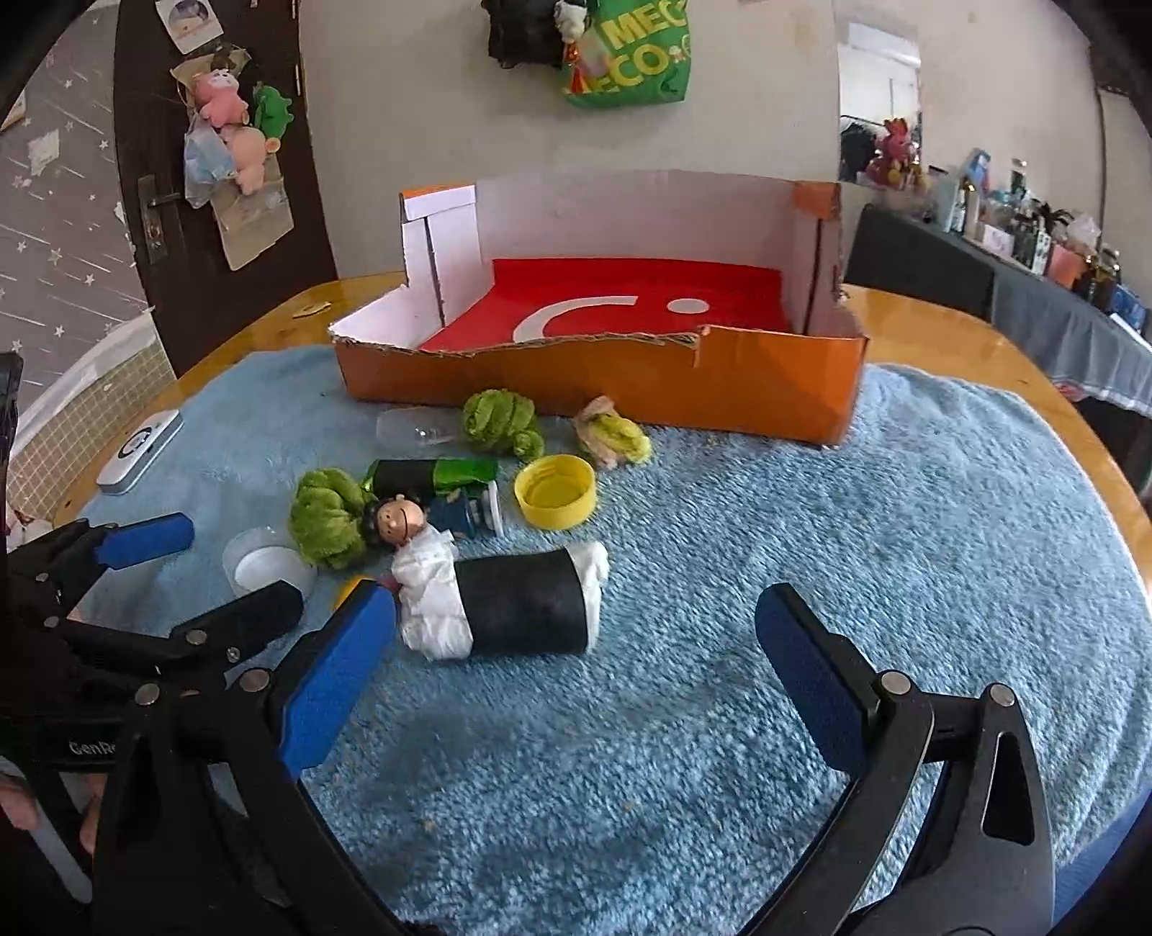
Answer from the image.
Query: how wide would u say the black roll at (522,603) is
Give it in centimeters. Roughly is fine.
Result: about 3 centimeters
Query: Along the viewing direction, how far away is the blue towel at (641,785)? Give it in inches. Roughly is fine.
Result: about 4 inches
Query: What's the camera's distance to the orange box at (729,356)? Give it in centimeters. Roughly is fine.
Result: about 16 centimeters
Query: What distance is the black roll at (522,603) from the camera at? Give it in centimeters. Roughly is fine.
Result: about 12 centimeters
